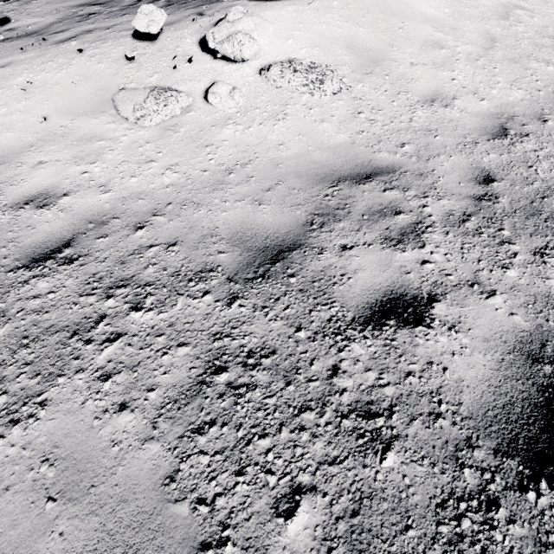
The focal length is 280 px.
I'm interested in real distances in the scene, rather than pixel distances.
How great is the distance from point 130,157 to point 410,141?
3852mm

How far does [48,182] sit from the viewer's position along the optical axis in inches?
137

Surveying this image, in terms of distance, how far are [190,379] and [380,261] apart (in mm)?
1817

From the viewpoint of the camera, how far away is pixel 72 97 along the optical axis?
4508 millimetres

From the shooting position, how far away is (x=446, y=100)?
4.43 metres

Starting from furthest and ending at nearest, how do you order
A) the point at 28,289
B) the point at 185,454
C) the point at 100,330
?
the point at 28,289 → the point at 100,330 → the point at 185,454

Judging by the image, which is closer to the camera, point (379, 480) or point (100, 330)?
point (379, 480)

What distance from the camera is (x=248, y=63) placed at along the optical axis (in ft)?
14.8

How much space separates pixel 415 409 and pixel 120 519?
172 cm

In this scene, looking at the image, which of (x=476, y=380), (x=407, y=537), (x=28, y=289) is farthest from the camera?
(x=28, y=289)

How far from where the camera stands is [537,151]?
358 centimetres

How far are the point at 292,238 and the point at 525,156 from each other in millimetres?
3317

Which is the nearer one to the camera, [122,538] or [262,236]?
[122,538]

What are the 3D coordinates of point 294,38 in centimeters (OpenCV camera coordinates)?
(30, -406, 471)

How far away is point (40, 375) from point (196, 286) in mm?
1206

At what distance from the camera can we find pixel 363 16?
196 inches

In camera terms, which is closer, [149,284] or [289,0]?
[149,284]

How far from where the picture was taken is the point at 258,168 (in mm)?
3561

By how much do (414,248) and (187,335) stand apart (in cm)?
212

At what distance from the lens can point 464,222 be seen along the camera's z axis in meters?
2.77

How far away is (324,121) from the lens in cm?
401

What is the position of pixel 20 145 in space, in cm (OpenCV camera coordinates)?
(-360, -184, 389)

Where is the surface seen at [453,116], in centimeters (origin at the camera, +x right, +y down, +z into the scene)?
(275, -250, 432)
